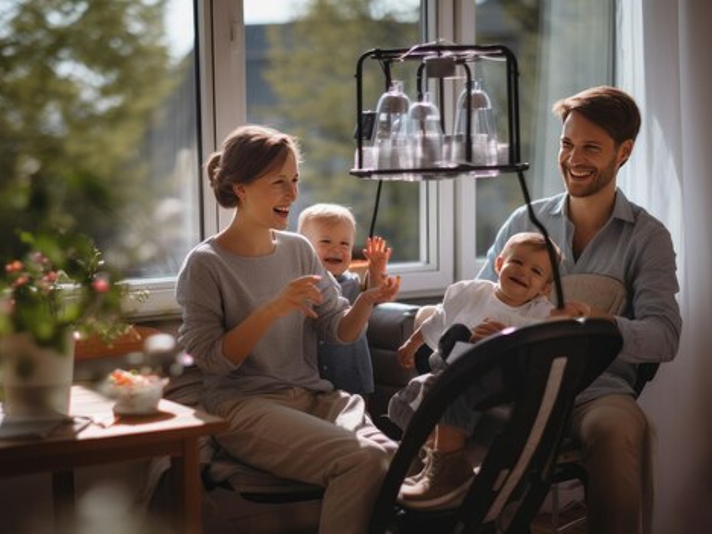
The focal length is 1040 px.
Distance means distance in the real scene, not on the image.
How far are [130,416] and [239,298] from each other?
0.50 m

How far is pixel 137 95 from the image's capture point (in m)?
2.98

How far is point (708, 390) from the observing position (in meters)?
3.31

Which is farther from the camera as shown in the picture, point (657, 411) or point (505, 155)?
point (657, 411)

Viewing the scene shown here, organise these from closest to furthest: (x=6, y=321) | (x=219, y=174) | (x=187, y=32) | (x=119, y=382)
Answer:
(x=6, y=321) → (x=119, y=382) → (x=219, y=174) → (x=187, y=32)

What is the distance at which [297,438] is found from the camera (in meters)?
2.29

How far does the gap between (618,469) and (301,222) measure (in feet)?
3.54

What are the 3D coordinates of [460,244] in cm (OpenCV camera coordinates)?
(36, -8, 358)

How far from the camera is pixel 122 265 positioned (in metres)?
1.32

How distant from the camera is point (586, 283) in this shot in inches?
110

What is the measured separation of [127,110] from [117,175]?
20 cm

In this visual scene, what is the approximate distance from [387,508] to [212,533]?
114cm

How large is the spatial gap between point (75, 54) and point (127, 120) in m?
0.29

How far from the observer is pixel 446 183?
3.52m

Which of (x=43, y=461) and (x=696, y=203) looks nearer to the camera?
(x=43, y=461)

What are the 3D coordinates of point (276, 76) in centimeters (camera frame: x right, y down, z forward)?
(-25, -59, 321)

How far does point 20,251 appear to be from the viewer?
2.37m

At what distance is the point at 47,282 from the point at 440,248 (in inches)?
72.4

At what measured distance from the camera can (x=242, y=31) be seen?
10.1 feet

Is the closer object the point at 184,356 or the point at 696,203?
the point at 184,356

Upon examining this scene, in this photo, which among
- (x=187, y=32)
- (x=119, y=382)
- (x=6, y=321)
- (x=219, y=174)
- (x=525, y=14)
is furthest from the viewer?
(x=525, y=14)

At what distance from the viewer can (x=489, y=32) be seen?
142 inches

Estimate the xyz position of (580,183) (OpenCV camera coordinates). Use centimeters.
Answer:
(61, -23, 285)
